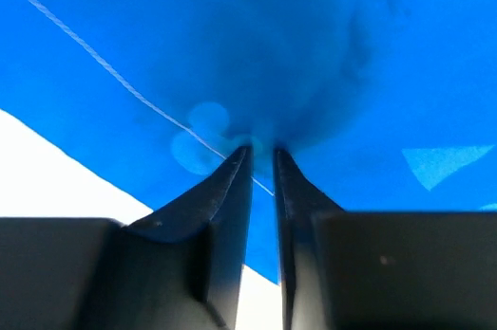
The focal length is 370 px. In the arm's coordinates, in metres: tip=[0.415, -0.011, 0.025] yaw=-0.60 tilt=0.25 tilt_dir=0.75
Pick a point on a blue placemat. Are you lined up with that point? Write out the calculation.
Blue placemat: at (450, 22)
Spot straight below the gripper: (262, 156)
Error right in the picture ≈ 0.058 m
Error up in the picture ≈ 0.059 m
Picture right, in the arm's axes = (cos(yaw), sin(yaw)) = (cos(-0.60), sin(-0.60)) = (0.825, -0.565)
Picture up, in the arm's axes = (-sin(yaw), cos(yaw)) = (0.565, 0.825)
Move = error right × picture right + error up × picture up = 0.058 × (0.825, -0.565) + 0.059 × (0.565, 0.825) = (0.081, 0.016) m
Goal = tip + move = (0.415, -0.011) + (0.081, 0.016) = (0.496, 0.005) m
Length of the move = √(0.081² + 0.016²) = 0.083 m
Lined up (within 0.02 m)? 0.083 ≥ 0.02, so no
